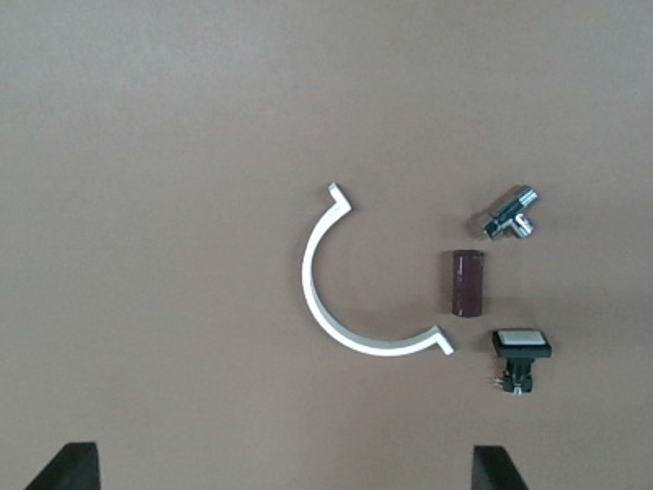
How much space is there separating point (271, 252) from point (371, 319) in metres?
0.12

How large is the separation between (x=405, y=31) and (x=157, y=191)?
281mm

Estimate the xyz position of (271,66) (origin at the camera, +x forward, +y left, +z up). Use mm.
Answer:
(590, 51, 167)

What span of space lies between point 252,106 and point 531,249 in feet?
0.99

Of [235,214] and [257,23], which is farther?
[235,214]

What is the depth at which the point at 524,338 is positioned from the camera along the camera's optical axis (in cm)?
61.0

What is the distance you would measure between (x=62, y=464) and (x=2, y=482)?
2.193 ft

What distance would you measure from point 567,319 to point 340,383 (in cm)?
23.6

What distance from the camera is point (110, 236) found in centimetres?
63.1

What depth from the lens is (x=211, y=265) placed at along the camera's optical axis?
63.2 centimetres

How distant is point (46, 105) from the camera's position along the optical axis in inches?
23.89

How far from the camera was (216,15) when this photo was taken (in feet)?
1.91

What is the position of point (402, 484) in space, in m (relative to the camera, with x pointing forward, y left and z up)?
(0.673, -0.081, -0.254)

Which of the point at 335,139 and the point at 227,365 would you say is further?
the point at 227,365

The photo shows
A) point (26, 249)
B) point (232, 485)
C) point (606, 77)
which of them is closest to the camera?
point (606, 77)

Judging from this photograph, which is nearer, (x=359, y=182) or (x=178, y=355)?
(x=359, y=182)

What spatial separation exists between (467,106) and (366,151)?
0.10 metres

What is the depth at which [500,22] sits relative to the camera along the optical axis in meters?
0.57

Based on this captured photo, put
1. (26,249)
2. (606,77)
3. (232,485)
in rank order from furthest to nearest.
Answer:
(232,485) → (26,249) → (606,77)

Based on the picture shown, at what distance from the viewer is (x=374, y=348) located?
622 mm

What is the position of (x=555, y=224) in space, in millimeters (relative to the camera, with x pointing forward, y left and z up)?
(608, -221, 20)

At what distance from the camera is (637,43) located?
1.872ft

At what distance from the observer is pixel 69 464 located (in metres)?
0.14
